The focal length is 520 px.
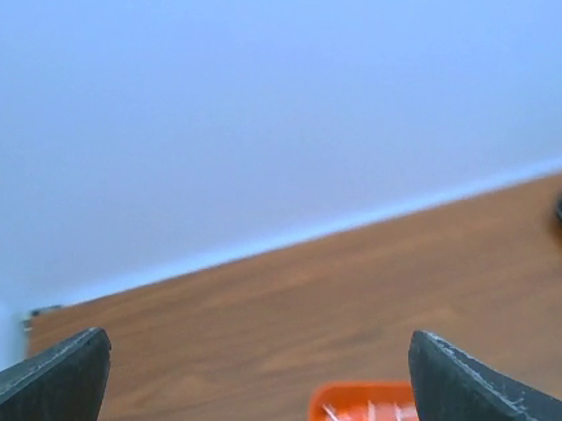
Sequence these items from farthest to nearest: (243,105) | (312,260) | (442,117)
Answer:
(312,260)
(442,117)
(243,105)

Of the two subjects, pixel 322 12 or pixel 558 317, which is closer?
pixel 322 12

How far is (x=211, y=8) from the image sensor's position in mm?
447

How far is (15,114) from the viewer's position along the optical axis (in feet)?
1.561

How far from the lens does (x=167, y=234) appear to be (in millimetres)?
617

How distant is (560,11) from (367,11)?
198 millimetres

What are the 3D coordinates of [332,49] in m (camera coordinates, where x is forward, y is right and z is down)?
(0.495, 0.048, -0.149)

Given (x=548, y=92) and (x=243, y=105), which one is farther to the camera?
(x=548, y=92)

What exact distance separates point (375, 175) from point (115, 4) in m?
0.333

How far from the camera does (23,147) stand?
0.501 m

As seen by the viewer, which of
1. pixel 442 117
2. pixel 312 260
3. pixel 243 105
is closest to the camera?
pixel 243 105

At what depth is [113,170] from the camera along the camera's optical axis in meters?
0.540

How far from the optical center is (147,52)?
463mm

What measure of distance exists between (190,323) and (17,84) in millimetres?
307

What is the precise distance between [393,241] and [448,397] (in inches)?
20.98

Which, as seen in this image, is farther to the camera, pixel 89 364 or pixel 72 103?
pixel 72 103

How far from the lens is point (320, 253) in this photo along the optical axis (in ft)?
2.106

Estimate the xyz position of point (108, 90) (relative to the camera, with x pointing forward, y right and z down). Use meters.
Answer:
(0.479, -0.156, -0.108)

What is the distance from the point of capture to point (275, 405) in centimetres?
51.1

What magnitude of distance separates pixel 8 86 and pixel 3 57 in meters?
0.027

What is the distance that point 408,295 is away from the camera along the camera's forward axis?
1.890 ft

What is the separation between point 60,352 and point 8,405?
2.7cm

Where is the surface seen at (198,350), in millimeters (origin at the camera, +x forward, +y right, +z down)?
(574, -94, 158)
